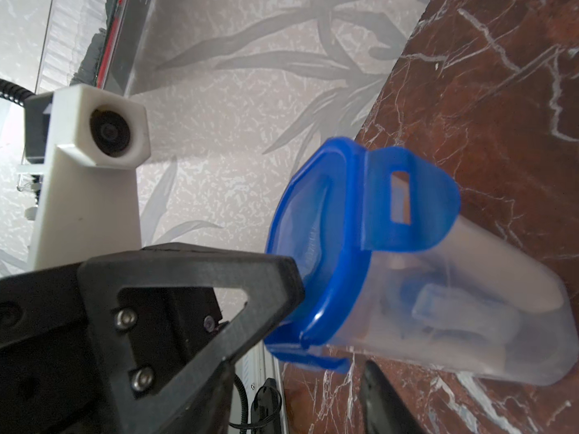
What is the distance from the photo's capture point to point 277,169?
50.7 centimetres

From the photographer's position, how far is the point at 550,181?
170 mm

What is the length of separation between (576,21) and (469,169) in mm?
109

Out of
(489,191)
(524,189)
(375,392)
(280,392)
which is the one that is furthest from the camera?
(280,392)

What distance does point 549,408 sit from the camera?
138 mm

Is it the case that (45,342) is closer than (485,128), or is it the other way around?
(45,342)

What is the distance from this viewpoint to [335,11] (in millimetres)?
411

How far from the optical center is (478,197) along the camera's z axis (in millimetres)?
210

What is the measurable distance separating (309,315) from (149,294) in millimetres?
68

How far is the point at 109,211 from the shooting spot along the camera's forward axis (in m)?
0.138

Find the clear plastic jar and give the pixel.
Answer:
(485, 306)

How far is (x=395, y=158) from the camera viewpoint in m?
0.089

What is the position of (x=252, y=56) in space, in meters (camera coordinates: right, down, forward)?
(-0.057, -0.231, 0.423)

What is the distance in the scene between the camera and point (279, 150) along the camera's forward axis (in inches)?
19.43

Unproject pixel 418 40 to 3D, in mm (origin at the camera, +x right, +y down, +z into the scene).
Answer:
(169, -216, 357)

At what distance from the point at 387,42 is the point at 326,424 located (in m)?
0.496

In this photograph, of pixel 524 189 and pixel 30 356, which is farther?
pixel 524 189
